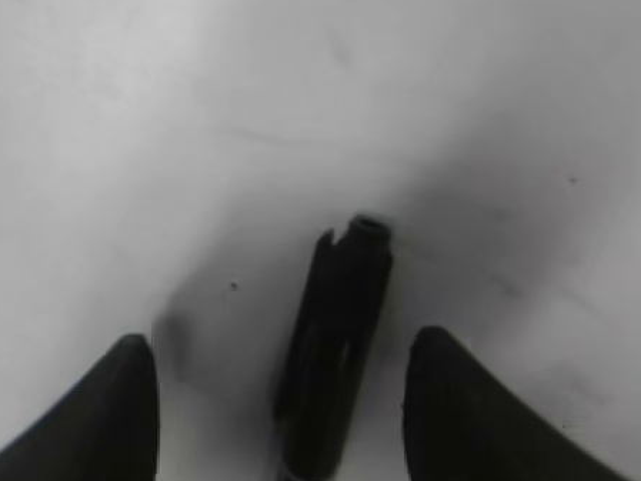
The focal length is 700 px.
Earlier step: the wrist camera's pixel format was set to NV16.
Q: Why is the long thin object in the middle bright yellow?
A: It isn't yellow; it's black.
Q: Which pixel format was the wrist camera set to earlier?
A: NV16
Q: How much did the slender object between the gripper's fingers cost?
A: I can't tell its price from a photo.
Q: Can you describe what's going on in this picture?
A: A blurry, slender dark object lies on a pale, smudged surface, with two dark gripper fingers reaching in from the bottom corners.
Q: Give the depth of the spot at (624, 176) relative to the camera.
A: About 0.108 m.
